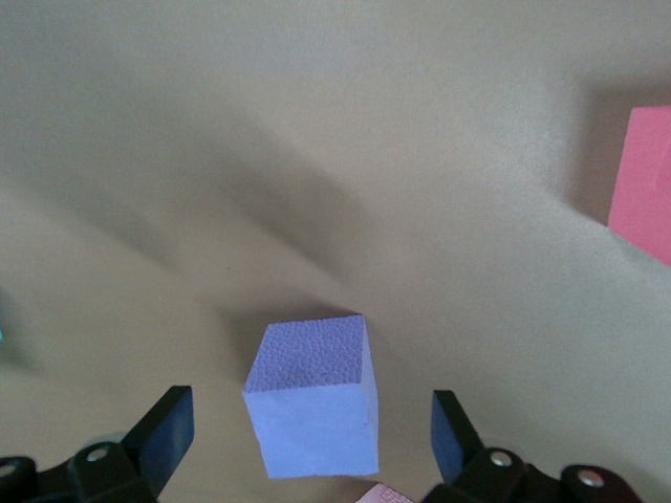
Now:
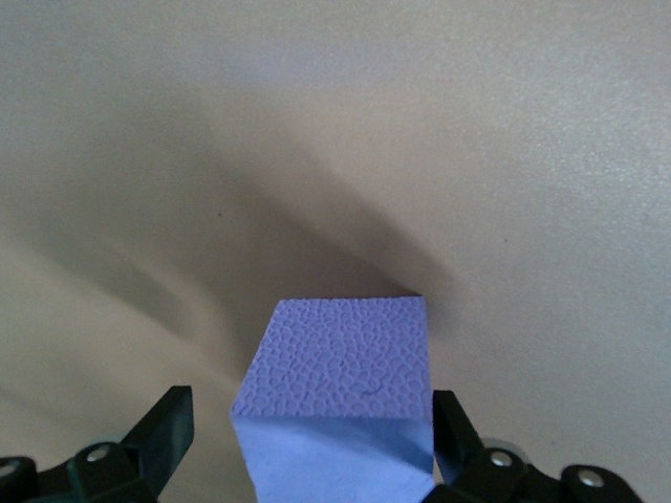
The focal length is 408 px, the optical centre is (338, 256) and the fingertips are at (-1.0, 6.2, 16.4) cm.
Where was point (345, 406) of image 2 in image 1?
[312, 382]
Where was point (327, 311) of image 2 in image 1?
[300, 329]
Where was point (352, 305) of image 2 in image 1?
[317, 323]
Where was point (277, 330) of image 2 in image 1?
[268, 343]
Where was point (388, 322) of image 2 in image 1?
[339, 332]
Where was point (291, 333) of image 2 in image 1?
[278, 344]
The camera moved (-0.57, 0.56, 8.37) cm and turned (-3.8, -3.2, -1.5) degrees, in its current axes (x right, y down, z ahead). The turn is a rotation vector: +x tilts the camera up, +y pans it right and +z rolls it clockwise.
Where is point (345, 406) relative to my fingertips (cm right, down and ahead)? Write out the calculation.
Match in image 1: (312, 382)
Lens distortion: small
With the camera's turn undone = (312, 382) rotated by (3.8, 3.2, 1.5) degrees = (332, 352)
Parallax in y = 352 − 406 = -54 px
Pixels from centre = 352 − 256 = 96 px
Depth = (focal length × move down − pixels from centre × move ahead) ÷ parallax = (408 × 0.56 − 96 × 8.37) ÷ (-54) = (228.48 − 803.52) ÷ (-54) = -575.04 ÷ (-54) = 10.6 cm
Right of the camera = (x − centre x) × depth ÷ focal length = (345 − 338) × 10.6 ÷ 408 = 0.2 cm
Down from the camera = (y − centre y) × depth ÷ focal length = (406 − 256) × 10.6 ÷ 408 = 3.9 cm
Offset = (right, down, depth) − fingertips = (0.2, 3.9, 10.6) − (-1.0, 6.2, 16.4) = (1.2, -2.3, -5.8) cm
Would closing now pinch that exact spot? no
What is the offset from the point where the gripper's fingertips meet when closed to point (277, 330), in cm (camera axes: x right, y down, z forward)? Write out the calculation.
Match in image 1: (268, 343)
Lens distortion: small
With the camera's turn undone = (268, 343) rotated by (3.8, 3.2, 1.5) degrees = (290, 313)
Parallax in y = 313 − 330 = -17 px
Pixels from centre = 313 − 256 = 57 px
Depth = (focal length × move down − pixels from centre × move ahead) ÷ parallax = (408 × 0.56 − 57 × 8.37) ÷ (-17) = (228.48 − 477.09) ÷ (-17) = -248.61 ÷ (-17) = 14.6 cm
Right of the camera = (x − centre x) × depth ÷ focal length = (277 − 338) × 14.6 ÷ 408 = -2.2 cm
Down from the camera = (y − centre y) × depth ÷ focal length = (330 − 256) × 14.6 ÷ 408 = 2.6 cm
Offset = (right, down, depth) − fingertips = (-2.2, 2.6, 14.6) − (-1.0, 6.2, 16.4) = (-1.2, -3.6, -1.8) cm
Would closing now pinch that exact spot? no
